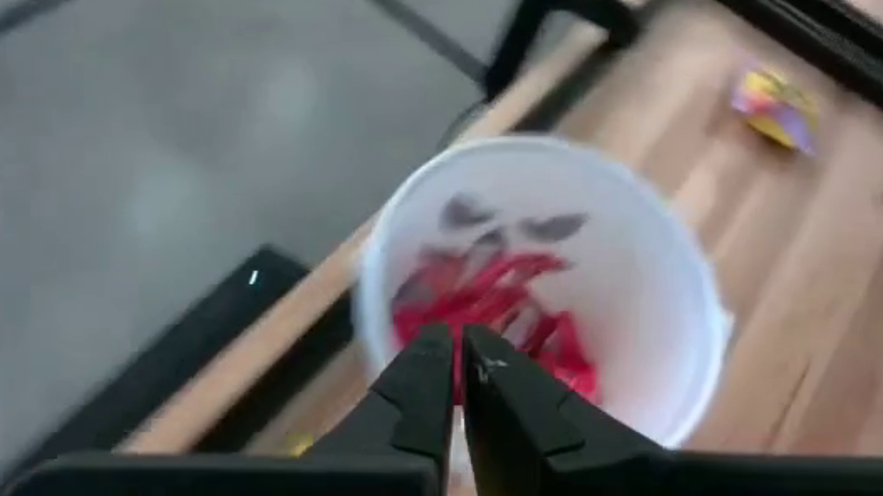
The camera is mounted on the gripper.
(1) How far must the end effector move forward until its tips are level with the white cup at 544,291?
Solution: I'd say 18.1 cm.
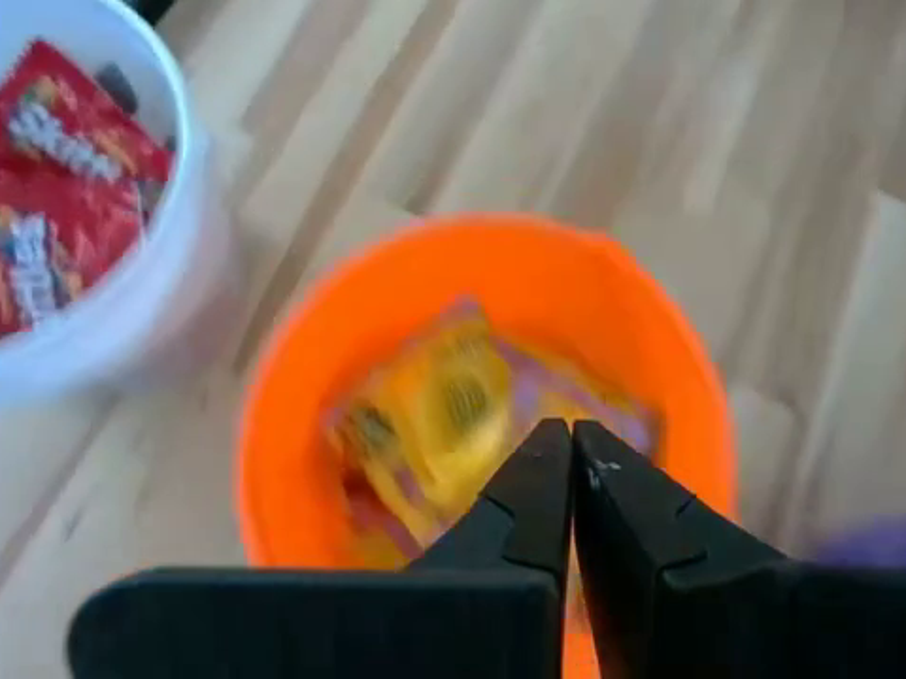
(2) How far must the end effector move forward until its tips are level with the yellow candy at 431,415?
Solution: I'd say 9.9 cm.
